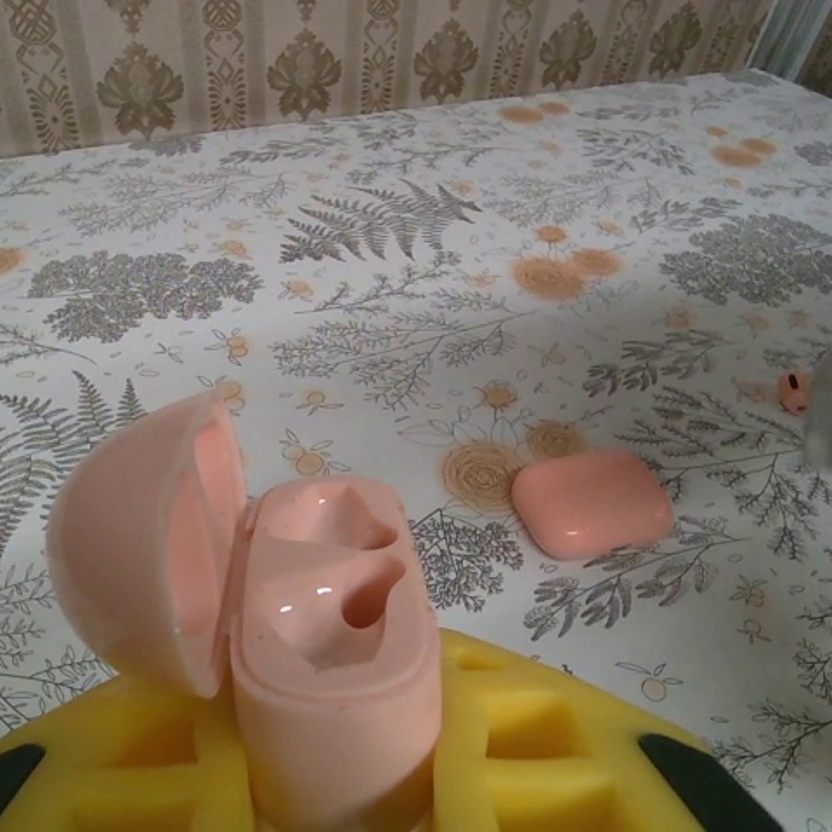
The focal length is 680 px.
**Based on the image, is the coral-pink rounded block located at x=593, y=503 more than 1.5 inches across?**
yes

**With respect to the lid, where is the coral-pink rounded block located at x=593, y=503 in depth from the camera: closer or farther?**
farther

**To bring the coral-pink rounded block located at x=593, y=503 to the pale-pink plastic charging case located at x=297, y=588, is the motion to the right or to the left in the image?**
left

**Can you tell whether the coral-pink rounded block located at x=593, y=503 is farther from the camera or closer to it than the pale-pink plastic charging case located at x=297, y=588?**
farther

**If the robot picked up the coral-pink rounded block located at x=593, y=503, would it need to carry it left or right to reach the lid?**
left

